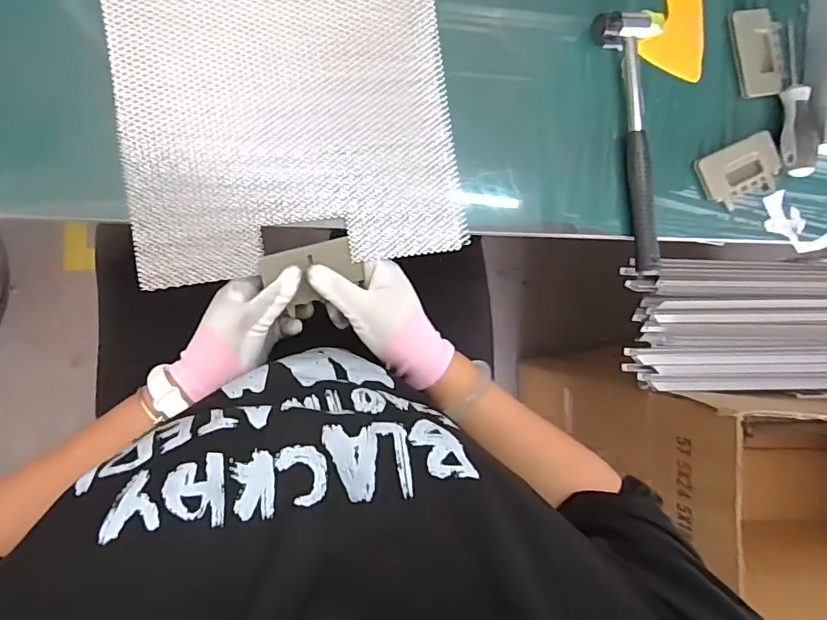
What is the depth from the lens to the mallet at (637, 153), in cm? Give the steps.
Opposite edges: (637, 13), (637, 273)
Actual size across the view ≈ 24.3 cm
Apparent size = 273 - 13 = 260 px
Focal length ≈ 510 px
Depth = focal length × actual size / apparent size = 510 × 24.3 / 260 = 47.7 cm
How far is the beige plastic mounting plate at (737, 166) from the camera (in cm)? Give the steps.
Opposite edges: (702, 190), (779, 156)
Actual size across the view ≈ 8.2 cm
Apparent size = √((779 - 702)² + (190 - 156)²) = 84 px
Depth = focal length × actual size / apparent size = 510 × 8.2 / 84 = 49.8 cm
